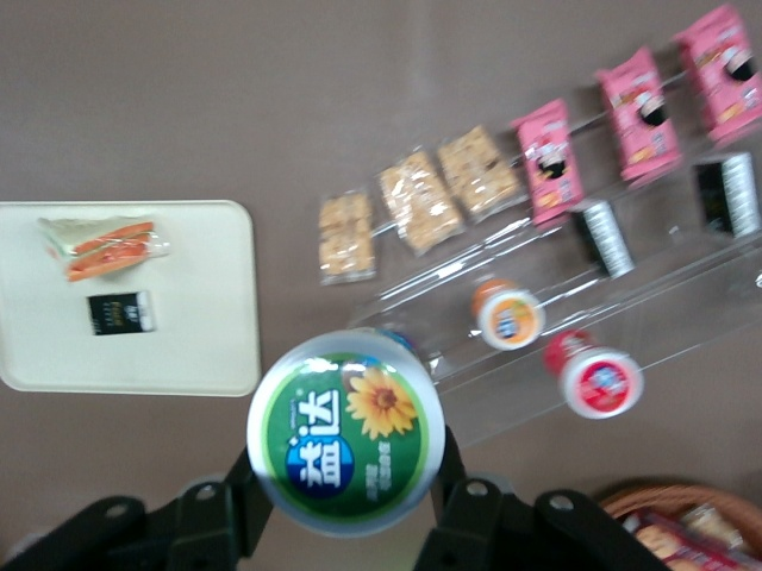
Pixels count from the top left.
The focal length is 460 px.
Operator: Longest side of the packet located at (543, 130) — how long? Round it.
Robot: 12 cm.
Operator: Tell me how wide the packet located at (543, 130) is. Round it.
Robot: 5 cm.
